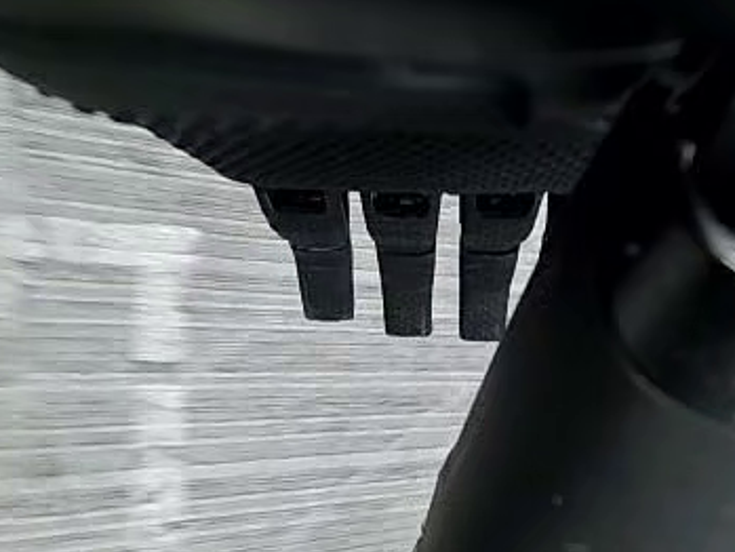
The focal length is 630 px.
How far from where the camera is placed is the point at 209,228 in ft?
2.083

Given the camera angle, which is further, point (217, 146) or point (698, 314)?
point (217, 146)

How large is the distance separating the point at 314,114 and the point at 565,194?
0.105 ft

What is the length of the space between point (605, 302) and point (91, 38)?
0.146 ft

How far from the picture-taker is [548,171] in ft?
0.226

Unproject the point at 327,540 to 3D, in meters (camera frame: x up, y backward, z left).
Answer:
(-0.257, -0.591, 0.040)

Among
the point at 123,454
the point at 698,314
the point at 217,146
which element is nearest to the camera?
the point at 698,314

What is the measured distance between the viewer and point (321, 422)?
62.5cm

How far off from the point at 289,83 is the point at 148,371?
0.562 meters

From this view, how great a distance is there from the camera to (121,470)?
1.789ft

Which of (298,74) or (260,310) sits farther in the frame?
(260,310)

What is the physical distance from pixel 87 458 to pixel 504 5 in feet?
1.885

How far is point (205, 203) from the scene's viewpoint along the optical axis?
2.103ft

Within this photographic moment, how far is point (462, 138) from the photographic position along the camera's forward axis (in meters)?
0.063

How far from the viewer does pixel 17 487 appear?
51.5 centimetres

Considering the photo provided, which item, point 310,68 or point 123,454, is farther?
point 123,454

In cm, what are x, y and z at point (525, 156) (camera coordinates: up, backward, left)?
(1.2, -6.7, -1.7)

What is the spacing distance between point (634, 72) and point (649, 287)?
0.018 m

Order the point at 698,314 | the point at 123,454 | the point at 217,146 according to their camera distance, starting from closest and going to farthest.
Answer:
the point at 698,314, the point at 217,146, the point at 123,454

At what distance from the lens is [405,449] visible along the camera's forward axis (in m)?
0.650

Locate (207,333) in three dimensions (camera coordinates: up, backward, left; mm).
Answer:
(-55, -606, 147)

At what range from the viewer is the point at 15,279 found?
556 millimetres
